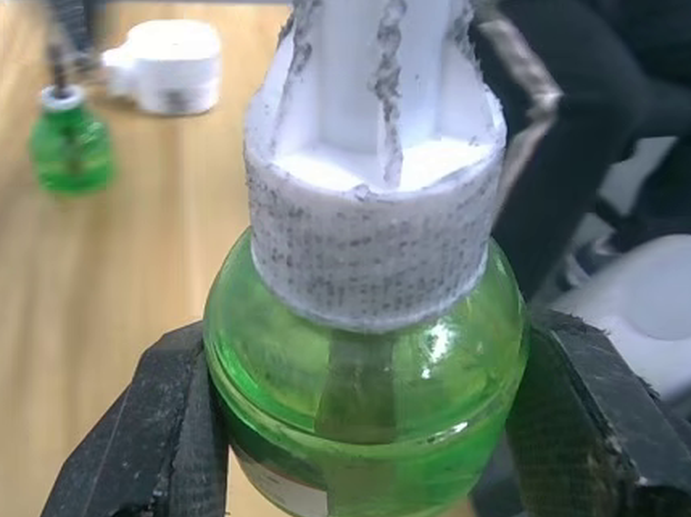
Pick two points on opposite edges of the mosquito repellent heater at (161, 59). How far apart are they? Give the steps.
Physical size ~ 6.5 cm
Edge pixels: (161, 20), (161, 115)
Apparent size = 115 - 20 = 95 px
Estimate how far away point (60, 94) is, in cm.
33.2
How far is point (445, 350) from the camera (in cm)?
6.7
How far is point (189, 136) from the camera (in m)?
0.408
